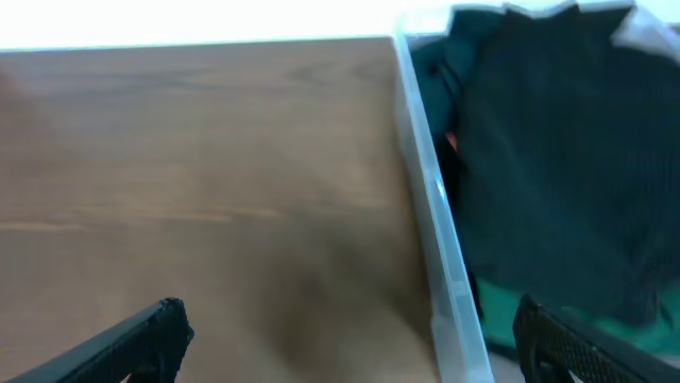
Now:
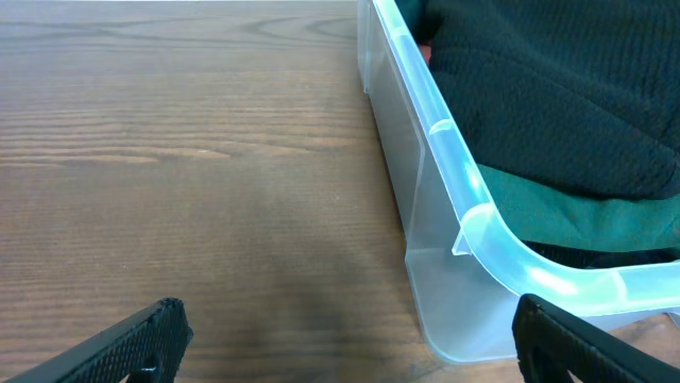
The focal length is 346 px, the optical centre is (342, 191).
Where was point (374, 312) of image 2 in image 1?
[401, 364]
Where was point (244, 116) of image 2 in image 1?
[298, 172]
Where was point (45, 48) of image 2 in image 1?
[131, 97]
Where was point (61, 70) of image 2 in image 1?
[146, 121]
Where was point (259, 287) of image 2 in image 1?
[314, 337]
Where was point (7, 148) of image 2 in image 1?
[116, 200]
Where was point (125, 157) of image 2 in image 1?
[205, 213]
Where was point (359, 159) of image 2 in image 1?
[395, 220]
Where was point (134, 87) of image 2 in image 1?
[205, 140]
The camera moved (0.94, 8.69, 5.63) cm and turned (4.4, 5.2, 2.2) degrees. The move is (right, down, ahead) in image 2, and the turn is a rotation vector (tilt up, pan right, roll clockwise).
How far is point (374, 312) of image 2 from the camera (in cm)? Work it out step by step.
Match in image 1: (401, 364)
Lens distortion: small
Without the rotation = (401, 364) rotated by (-4.4, -5.2, -2.2) degrees = (378, 394)
Shift in y = 394 - 312 = 82 px
Pixels from centre = 394 - 191 = 203 px
Depth = (focal length × move down - pixels from centre × move ahead) / shift = (346 × 8.69 - 203 × 5.63) / 82 = (3006.74 - 1142.89) / 82 = 1863.85 / 82 = 22.7 cm
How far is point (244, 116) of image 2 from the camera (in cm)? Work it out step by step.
Match in image 1: (298, 172)
Lens distortion: small
Without the rotation = (298, 172) rotated by (-4.4, -5.2, -2.2) degrees = (265, 201)
Shift in y = 201 - 116 = 85 px
Pixels from centre = 201 - 191 = 10 px
Depth = (focal length × move down - pixels from centre × move ahead) / shift = (346 × 8.69 - 10 × 5.63) / 85 = (3006.74 - 56.3) / 85 = 2950.44 / 85 = 34.7 cm
